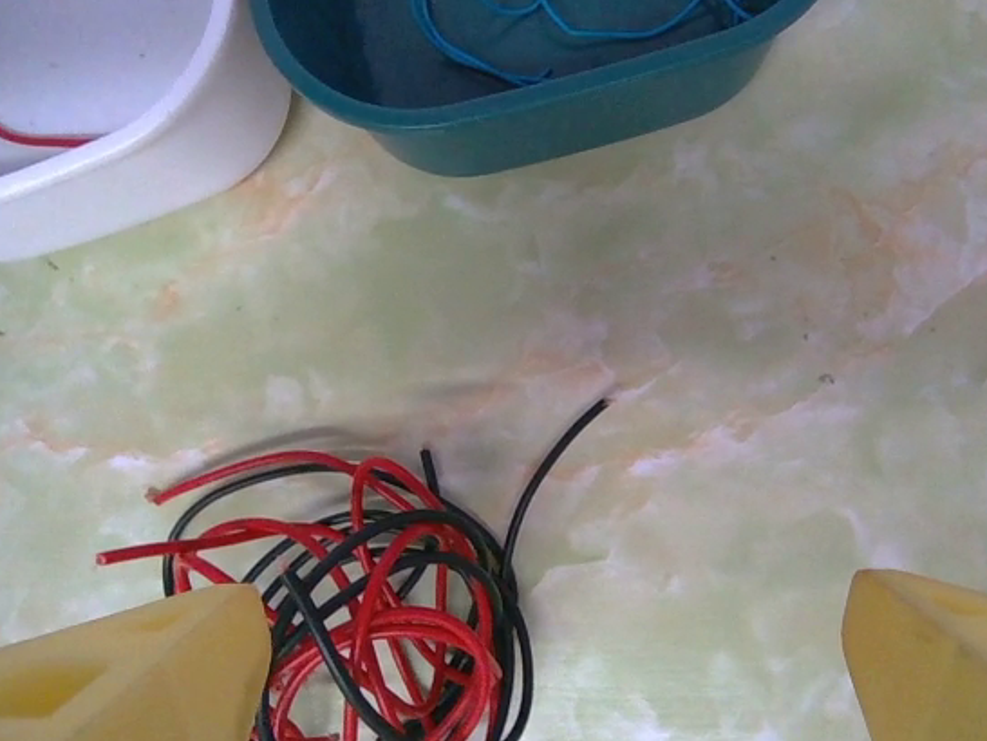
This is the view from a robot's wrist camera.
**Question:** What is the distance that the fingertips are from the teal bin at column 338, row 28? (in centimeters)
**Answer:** Roughly 21.7 cm.

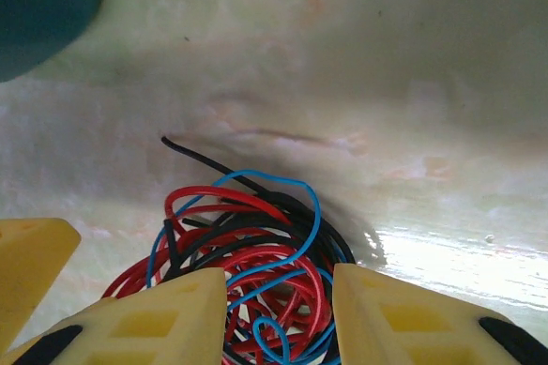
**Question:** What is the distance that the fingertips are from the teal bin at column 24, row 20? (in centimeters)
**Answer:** Roughly 15.5 cm.

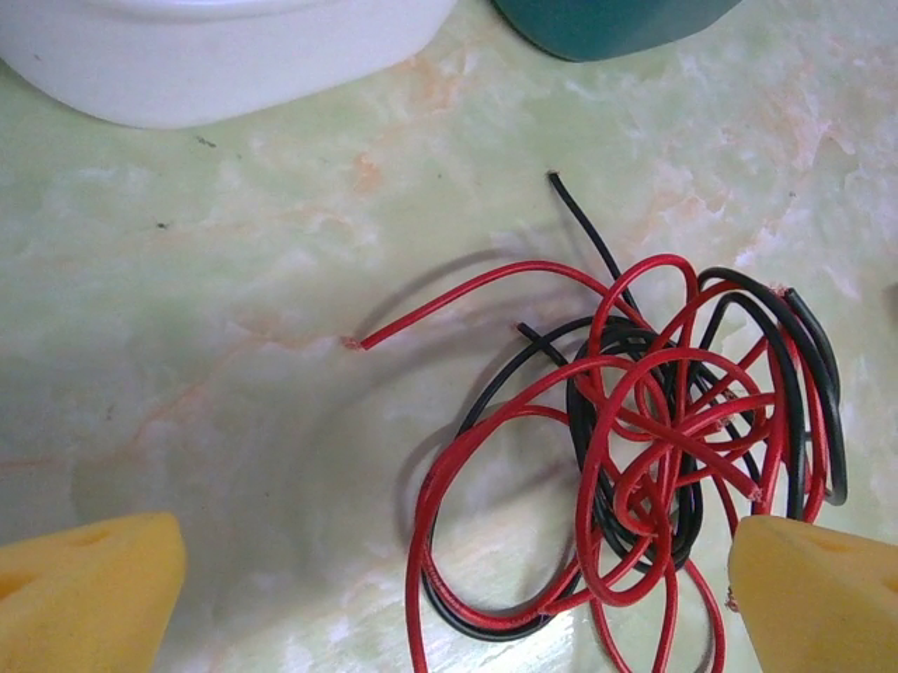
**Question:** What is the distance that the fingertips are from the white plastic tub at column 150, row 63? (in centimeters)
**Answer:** Roughly 11.5 cm.

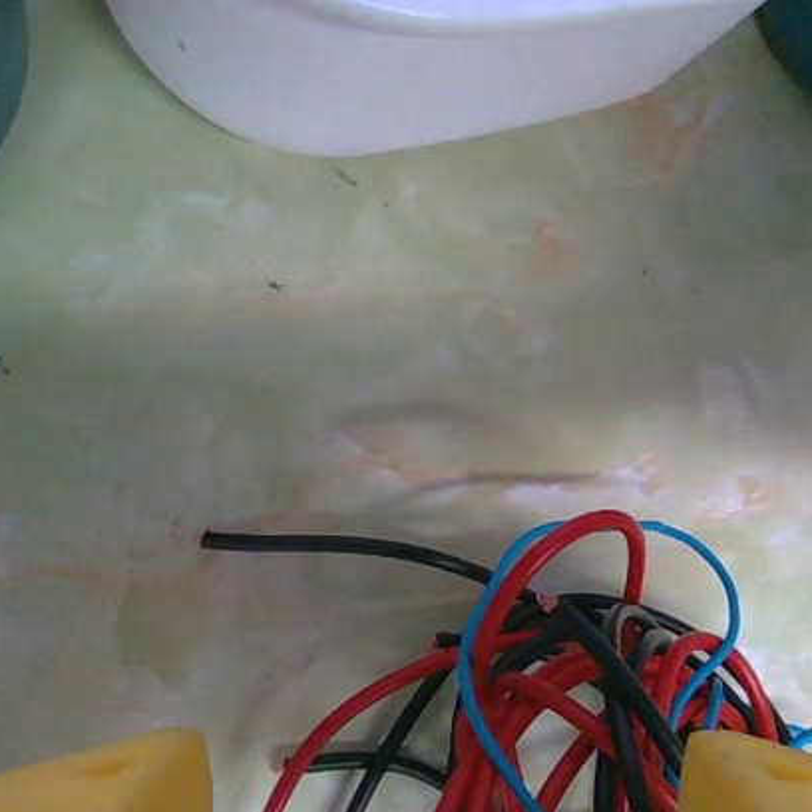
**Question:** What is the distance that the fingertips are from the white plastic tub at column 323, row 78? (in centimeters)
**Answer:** Roughly 10.0 cm.

